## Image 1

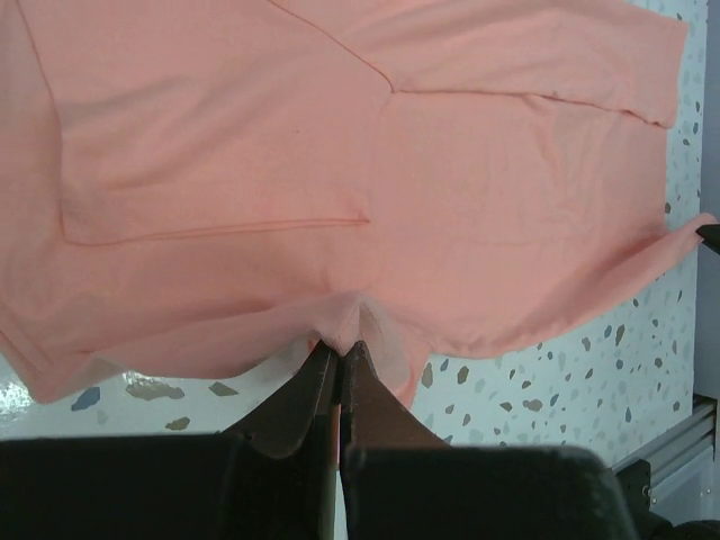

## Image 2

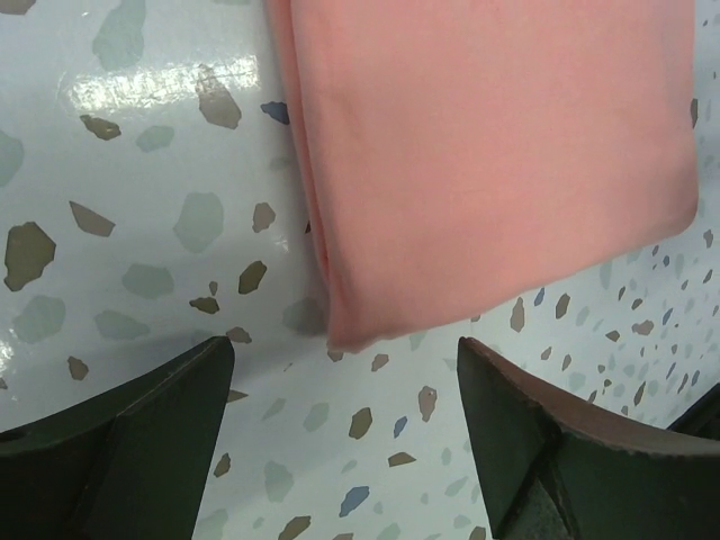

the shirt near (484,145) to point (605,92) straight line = 8 cm
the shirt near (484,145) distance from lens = 18 cm
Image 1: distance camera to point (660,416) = 57 cm
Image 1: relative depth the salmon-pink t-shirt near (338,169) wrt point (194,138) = 5 cm
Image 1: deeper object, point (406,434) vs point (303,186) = Point (303,186)
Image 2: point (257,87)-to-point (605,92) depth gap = 6 cm
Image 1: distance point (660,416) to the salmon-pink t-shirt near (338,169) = 56 cm
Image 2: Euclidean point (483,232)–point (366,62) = 8 cm
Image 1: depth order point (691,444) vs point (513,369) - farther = Point (691,444)
